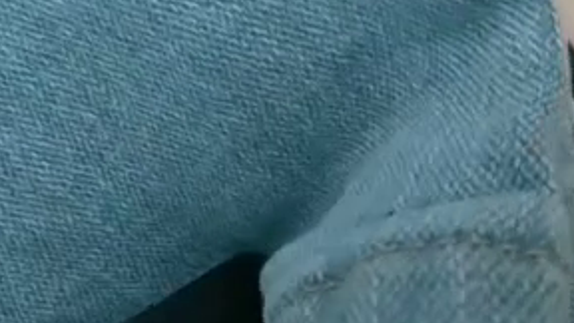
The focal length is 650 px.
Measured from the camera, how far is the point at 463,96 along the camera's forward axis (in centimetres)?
8.2

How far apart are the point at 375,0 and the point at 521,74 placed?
2.3 cm

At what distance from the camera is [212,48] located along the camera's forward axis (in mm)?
95

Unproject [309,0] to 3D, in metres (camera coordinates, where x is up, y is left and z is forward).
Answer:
(0.022, -0.004, 0.091)

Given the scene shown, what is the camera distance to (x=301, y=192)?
97 mm

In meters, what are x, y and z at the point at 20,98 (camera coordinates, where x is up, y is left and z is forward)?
(0.009, 0.039, 0.101)

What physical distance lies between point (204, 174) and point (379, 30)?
0.111ft

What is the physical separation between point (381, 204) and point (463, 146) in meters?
0.013

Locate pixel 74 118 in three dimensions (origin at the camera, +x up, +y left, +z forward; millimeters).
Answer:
(6, 31, 101)

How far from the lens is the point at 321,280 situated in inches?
3.14

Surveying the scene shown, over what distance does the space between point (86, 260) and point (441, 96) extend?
0.060 metres

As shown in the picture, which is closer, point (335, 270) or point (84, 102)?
point (335, 270)

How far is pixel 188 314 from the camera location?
83 millimetres

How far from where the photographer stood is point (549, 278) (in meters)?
0.072

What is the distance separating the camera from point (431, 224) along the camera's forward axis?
7.5cm

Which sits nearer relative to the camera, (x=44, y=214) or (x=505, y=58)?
(x=505, y=58)

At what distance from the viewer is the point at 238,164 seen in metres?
0.098

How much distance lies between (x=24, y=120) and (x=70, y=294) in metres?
0.028

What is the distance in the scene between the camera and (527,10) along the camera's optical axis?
81 millimetres

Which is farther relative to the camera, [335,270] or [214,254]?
[214,254]
